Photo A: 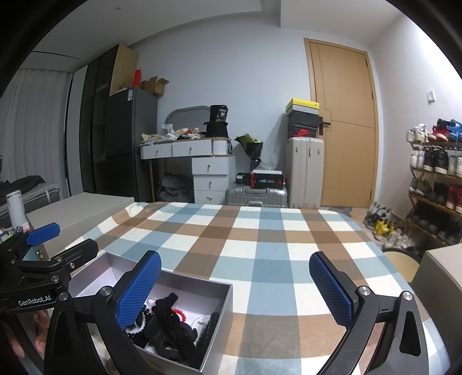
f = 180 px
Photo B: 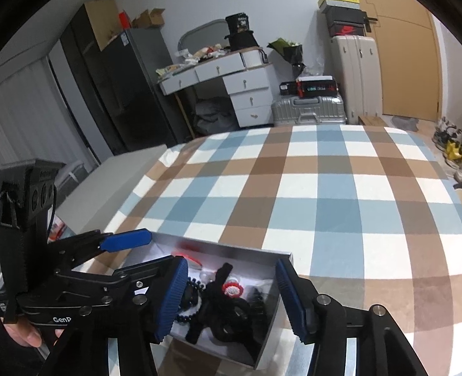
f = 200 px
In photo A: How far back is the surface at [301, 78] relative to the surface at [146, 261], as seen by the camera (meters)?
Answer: approx. 1.46 meters
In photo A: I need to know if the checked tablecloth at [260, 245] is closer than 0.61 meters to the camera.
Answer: yes
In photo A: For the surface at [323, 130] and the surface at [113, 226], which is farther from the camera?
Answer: the surface at [323, 130]
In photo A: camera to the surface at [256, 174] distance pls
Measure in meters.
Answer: approx. 1.27 meters
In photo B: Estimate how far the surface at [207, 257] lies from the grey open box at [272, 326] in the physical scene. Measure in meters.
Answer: approx. 0.11 meters
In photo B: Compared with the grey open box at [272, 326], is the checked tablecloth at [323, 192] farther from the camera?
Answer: yes
